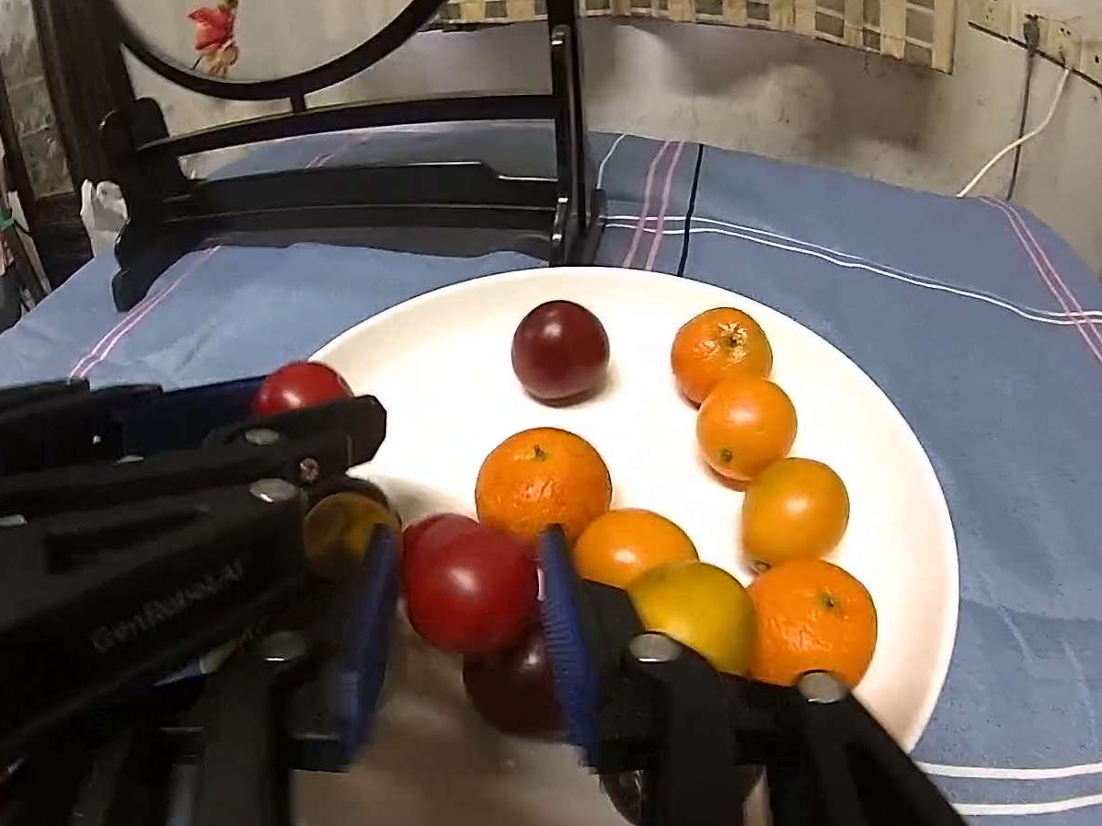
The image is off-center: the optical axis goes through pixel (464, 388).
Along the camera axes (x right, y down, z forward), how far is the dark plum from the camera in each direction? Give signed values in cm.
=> (3.4, -1.8, 21.9)
